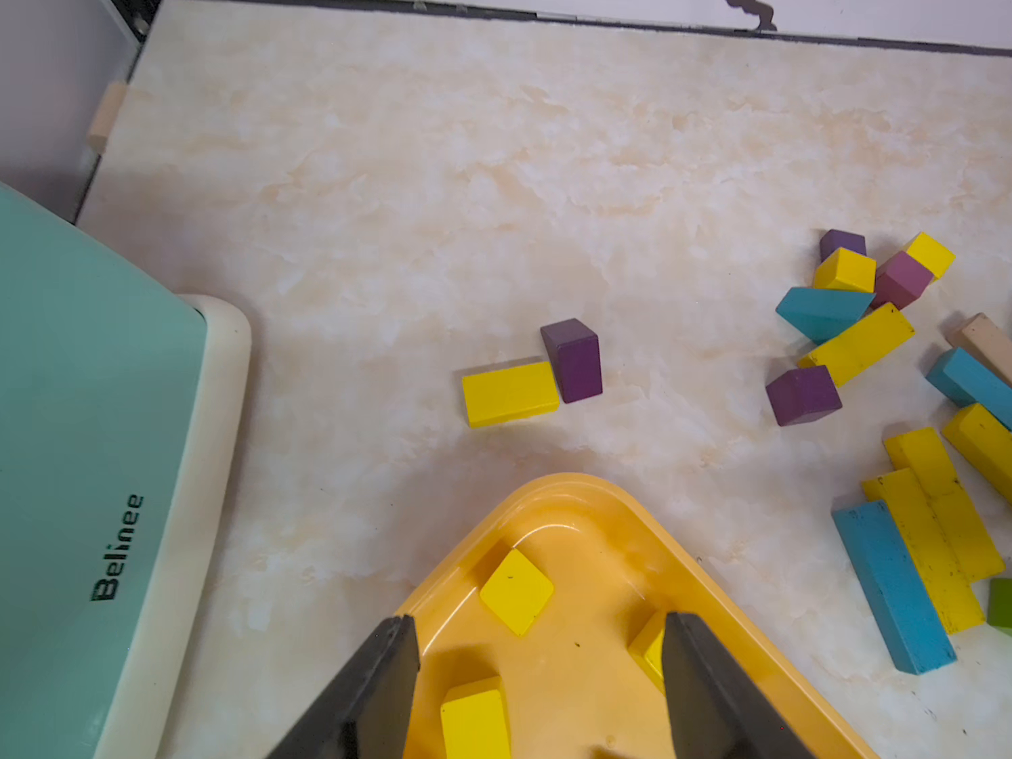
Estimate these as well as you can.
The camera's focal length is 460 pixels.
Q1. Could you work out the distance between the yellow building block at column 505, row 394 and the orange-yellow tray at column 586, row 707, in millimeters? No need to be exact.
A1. Estimated: 173mm.

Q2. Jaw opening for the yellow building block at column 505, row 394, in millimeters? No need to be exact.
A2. Something like 32mm.

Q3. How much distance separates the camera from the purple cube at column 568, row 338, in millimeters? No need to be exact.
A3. That's 302mm.

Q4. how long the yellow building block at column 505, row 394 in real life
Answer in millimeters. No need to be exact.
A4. I'd put the yellow building block at column 505, row 394 at 60mm.

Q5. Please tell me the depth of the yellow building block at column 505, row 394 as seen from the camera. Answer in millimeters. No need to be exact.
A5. 296mm from the camera.

